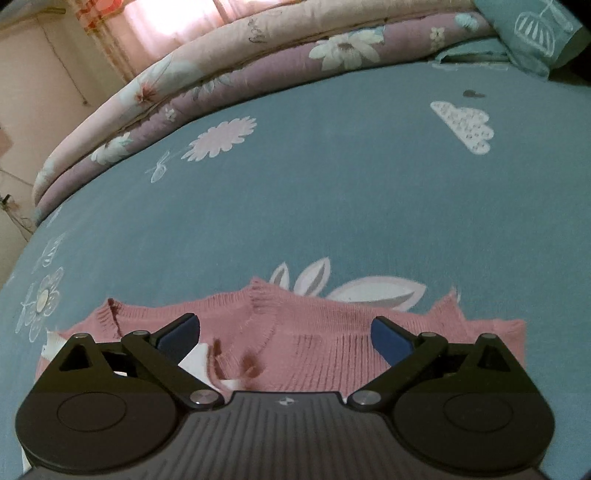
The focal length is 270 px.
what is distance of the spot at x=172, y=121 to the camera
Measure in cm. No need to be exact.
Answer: 61 centimetres
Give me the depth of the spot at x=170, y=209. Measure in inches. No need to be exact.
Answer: 14 inches
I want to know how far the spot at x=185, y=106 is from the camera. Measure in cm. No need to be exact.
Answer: 58 centimetres
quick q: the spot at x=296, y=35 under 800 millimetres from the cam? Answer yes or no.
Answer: Yes
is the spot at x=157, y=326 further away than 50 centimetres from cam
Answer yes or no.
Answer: No
